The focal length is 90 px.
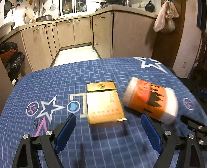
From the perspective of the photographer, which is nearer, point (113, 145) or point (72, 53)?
point (113, 145)

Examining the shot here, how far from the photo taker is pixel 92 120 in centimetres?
12.2

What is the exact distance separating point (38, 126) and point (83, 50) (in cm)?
194.1

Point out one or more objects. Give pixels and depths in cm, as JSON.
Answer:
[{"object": "gold cigarette pack", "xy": [104, 103], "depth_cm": 14.4}, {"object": "blue grid tablecloth", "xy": [63, 82], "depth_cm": 22.5}]

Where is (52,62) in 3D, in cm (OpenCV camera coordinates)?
(-88.8, -37.9, 138.8)

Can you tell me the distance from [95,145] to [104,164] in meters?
0.032

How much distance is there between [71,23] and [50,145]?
7.385ft

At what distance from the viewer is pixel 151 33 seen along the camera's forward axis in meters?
0.755

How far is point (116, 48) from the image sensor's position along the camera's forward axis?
806mm

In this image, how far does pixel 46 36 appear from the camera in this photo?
42.17 inches

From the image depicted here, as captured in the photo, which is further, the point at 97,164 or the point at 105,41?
the point at 105,41

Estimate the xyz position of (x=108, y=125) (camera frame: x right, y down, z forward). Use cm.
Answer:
(0.7, 6.0, 12.6)

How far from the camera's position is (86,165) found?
8.7 centimetres

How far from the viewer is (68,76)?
24.4cm

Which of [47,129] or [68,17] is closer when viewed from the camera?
[47,129]

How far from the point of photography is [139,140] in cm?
11.4

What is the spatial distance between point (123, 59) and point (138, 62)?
52 millimetres

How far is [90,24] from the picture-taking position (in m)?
1.730
